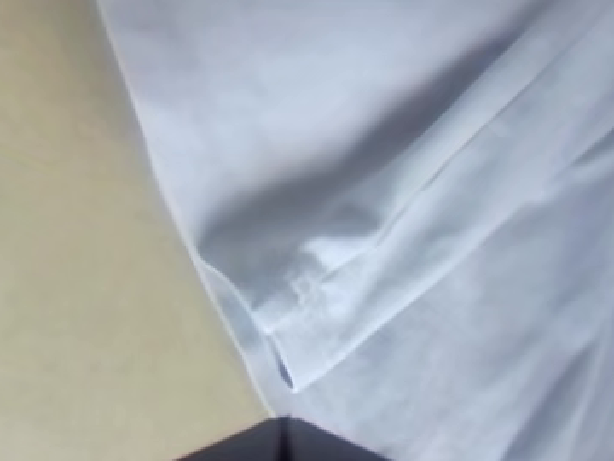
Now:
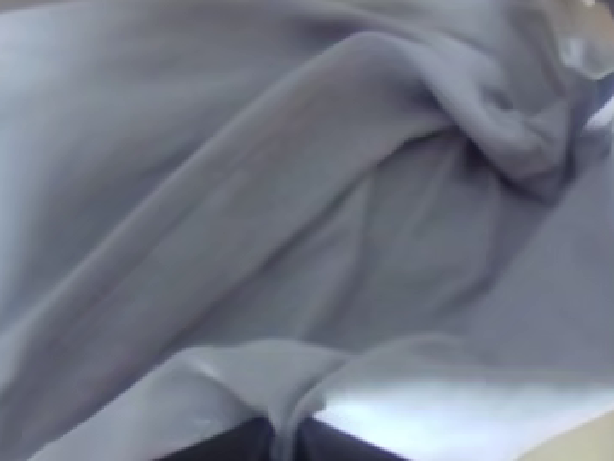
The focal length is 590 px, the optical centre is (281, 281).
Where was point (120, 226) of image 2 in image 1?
[466, 92]
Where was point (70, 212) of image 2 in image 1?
[413, 71]
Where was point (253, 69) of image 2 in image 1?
out of view
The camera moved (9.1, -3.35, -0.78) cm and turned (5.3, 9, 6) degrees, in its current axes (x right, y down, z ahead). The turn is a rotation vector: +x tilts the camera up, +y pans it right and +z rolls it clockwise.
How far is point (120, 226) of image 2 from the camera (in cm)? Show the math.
Same point in image 1: (466, 92)
Lens distortion: too large to triangulate
Depth: about 22.2 cm
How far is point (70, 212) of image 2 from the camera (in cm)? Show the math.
Same point in image 1: (413, 71)
Lens distortion: too large to triangulate
Depth: about 22.0 cm
